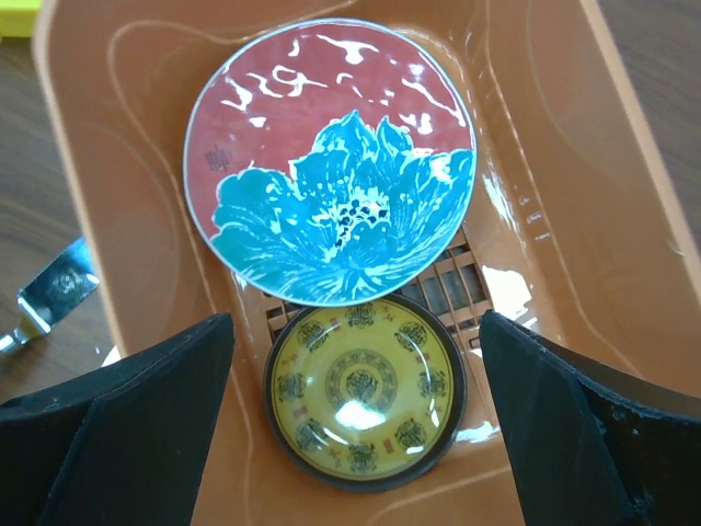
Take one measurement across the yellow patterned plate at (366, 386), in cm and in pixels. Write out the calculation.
True span ~ 14.8 cm
Opposite edges: (267, 411), (464, 380)
Span in the image = sqrt((464 - 267)**2 + (411 - 380)**2) = 199 px
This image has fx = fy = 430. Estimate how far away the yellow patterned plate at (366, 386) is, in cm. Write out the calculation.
Depth = focal length * true span / span in the image = 430 * 14.8 / 199 = 32.0 cm
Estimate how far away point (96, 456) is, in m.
0.072
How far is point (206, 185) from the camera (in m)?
0.320
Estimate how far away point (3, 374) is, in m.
0.379
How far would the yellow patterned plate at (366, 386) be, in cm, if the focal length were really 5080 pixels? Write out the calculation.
Depth = focal length * true span / span in the image = 5080 * 14.8 / 199 = 377.8 cm
